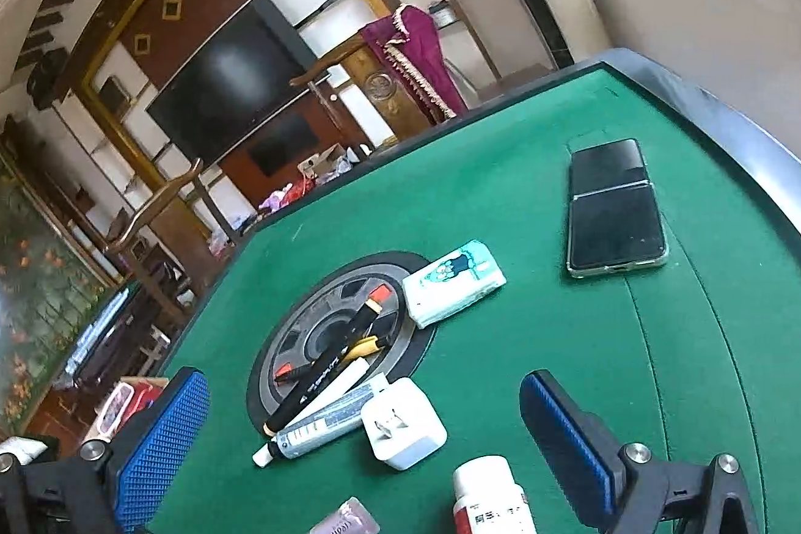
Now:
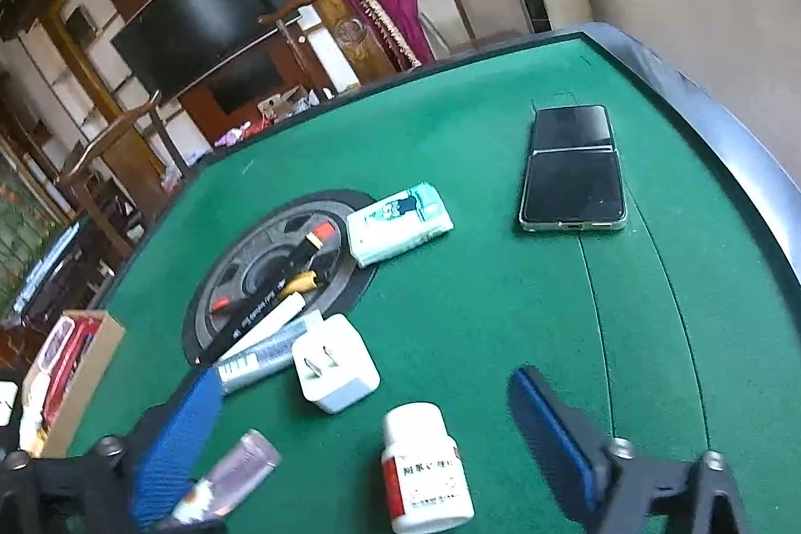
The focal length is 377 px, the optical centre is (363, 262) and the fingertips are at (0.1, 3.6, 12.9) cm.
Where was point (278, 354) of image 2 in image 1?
[347, 418]
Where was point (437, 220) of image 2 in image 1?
[490, 277]
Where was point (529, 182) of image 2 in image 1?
[573, 228]
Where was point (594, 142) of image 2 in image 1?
[629, 179]
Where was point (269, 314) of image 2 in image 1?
[334, 380]
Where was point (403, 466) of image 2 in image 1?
[474, 515]
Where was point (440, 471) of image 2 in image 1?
[509, 517]
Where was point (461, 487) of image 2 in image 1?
[530, 530]
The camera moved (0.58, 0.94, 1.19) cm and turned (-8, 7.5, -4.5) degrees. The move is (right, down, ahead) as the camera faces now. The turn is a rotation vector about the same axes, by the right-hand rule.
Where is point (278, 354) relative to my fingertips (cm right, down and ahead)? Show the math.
Same point in image 1: (347, 418)
Lens distortion: too large to triangulate
Depth by eye ≈ 25.3 cm
Right of the camera ≈ -5.9 cm
Down from the camera ≈ 6.4 cm
Offset = (right, down, depth) − fingertips = (-5.9, 6.4, 25.3) − (0.1, 3.6, 12.9) = (-6.0, 2.8, 12.4) cm
If I closed now, would that point be between the fingertips? no
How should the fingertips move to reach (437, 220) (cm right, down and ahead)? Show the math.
Same point in image 1: (490, 277)
Lens distortion: too large to triangulate
Depth by eye ≈ 26.7 cm
Right of the camera ≈ 5.4 cm
Down from the camera ≈ -3.0 cm
Offset = (right, down, depth) − fingertips = (5.4, -3.0, 26.7) − (0.1, 3.6, 12.9) = (5.3, -6.6, 13.8) cm
If I closed now, would that point be between the fingertips? no
